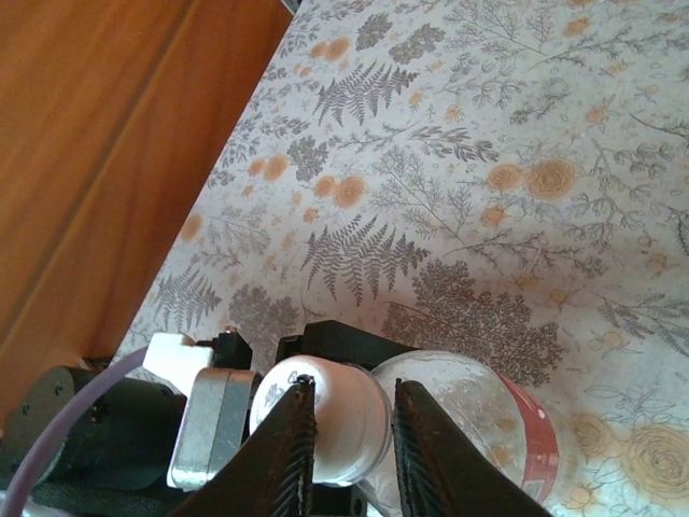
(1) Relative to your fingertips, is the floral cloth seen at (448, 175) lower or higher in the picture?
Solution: higher
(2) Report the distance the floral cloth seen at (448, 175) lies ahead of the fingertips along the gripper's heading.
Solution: approx. 34.1 centimetres
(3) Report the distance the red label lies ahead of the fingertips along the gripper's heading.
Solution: approx. 5.5 centimetres
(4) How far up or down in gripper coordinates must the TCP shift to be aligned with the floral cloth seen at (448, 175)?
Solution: 3.9 centimetres down
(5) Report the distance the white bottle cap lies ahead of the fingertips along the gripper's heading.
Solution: approx. 0.5 centimetres
